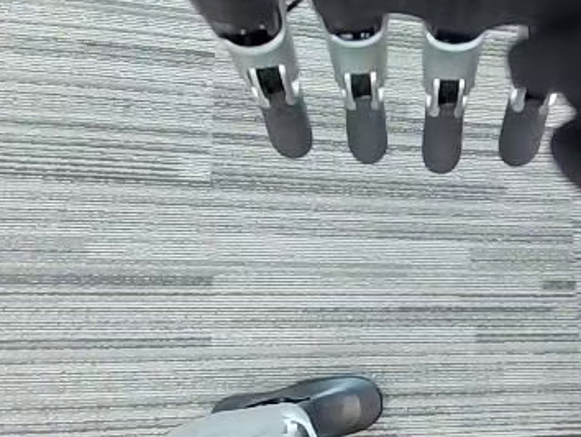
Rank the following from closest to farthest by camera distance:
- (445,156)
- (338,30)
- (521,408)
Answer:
(338,30)
(445,156)
(521,408)

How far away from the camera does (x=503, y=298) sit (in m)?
0.538

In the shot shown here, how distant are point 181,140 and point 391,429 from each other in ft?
1.249

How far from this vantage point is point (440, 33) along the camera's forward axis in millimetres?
138

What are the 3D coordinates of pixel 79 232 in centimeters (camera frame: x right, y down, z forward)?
(-20.8, 1.7, 57.1)

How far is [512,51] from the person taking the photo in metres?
0.073

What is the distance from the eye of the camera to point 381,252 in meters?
0.556

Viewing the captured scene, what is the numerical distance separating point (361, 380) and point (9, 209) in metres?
0.393

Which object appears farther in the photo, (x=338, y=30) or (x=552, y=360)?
(x=552, y=360)

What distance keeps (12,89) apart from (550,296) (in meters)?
0.615

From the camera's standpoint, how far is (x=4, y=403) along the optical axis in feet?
1.748

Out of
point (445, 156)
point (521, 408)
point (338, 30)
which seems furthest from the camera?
point (521, 408)

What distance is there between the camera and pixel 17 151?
59.1cm

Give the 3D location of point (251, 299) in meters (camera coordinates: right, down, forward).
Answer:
(-0.039, 0.086, 0.550)

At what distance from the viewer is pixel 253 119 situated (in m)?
0.596

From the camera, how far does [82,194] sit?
58.0cm

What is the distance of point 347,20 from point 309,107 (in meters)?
0.502

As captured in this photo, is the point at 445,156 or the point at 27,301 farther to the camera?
the point at 27,301

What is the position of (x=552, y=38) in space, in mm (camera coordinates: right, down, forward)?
(31, -22, 59)

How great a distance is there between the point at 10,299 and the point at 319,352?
11.99 inches

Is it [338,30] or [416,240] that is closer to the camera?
[338,30]

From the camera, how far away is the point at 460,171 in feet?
1.887

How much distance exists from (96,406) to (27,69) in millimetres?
354
